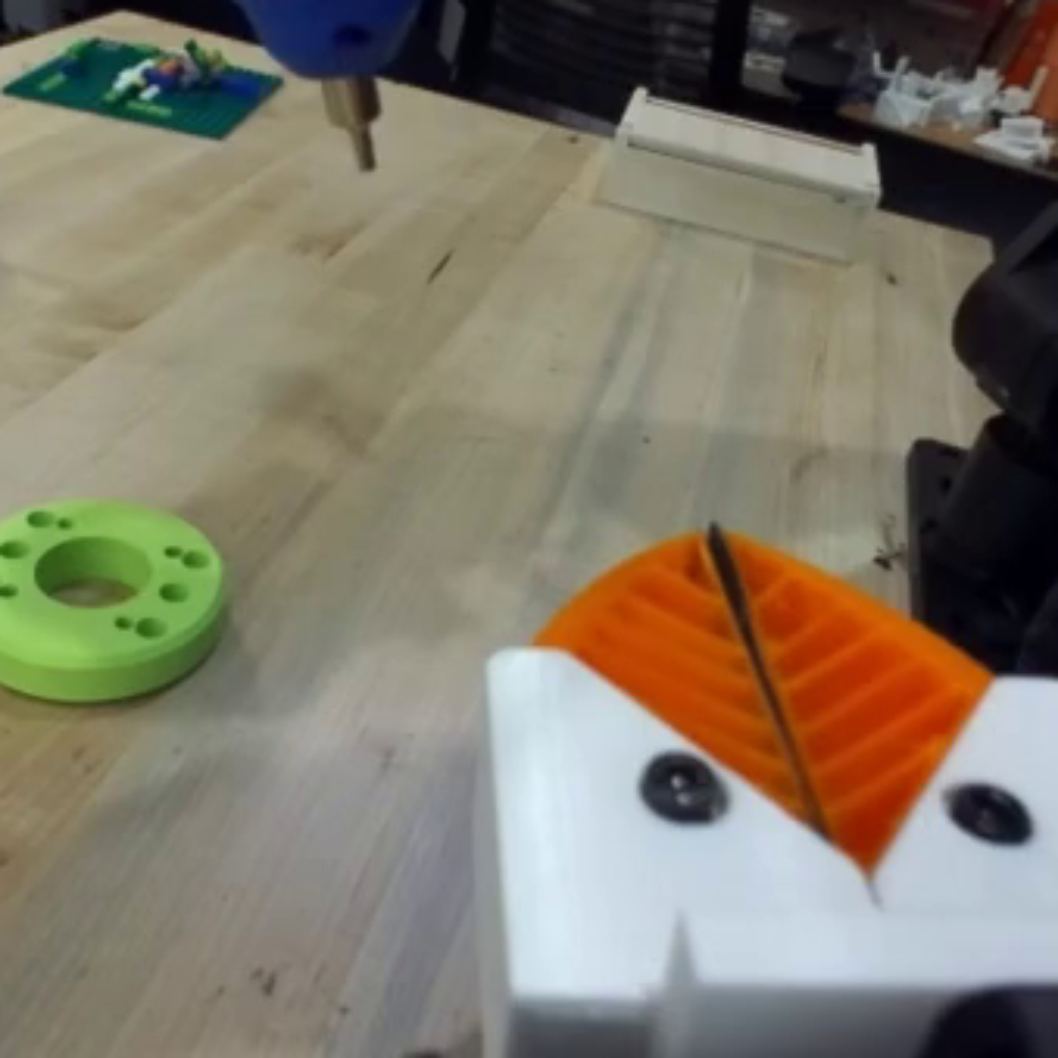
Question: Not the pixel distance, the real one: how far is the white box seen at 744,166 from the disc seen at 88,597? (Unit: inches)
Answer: My estimate is 24.1 inches.

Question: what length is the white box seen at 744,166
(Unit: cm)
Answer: 19.3 centimetres or so.

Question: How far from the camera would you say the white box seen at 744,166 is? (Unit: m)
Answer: Looks like 0.825 metres.

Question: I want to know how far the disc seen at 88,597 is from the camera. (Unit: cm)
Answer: Roughly 40.5 centimetres from the viewpoint.

